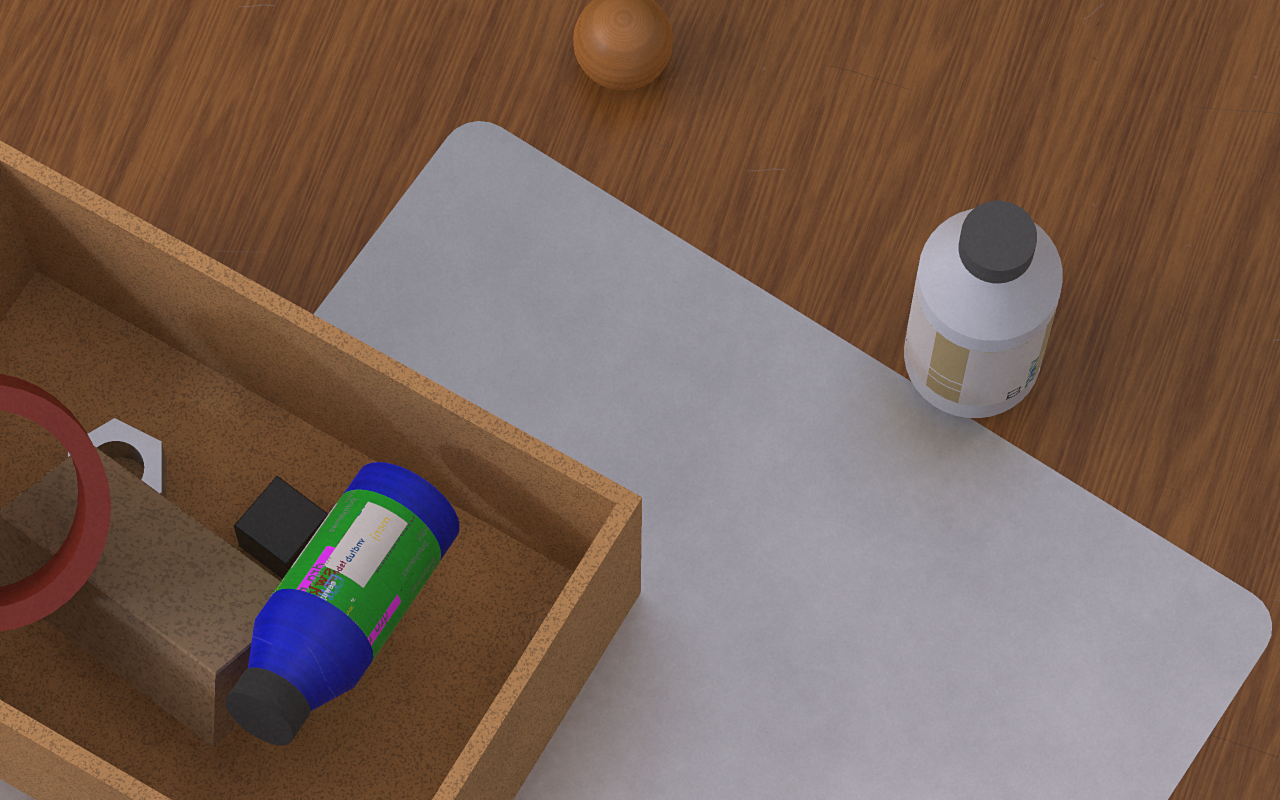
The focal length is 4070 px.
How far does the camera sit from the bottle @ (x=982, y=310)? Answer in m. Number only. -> 1.61
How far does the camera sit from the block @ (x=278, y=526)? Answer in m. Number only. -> 1.65
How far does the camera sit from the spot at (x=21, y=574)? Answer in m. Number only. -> 1.63
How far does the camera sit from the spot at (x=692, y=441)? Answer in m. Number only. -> 1.70
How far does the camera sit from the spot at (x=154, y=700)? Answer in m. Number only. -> 1.61
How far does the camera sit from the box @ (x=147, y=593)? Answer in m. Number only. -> 1.59
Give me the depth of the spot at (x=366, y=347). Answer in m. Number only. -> 1.59
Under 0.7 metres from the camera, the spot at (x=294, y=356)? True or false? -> False.
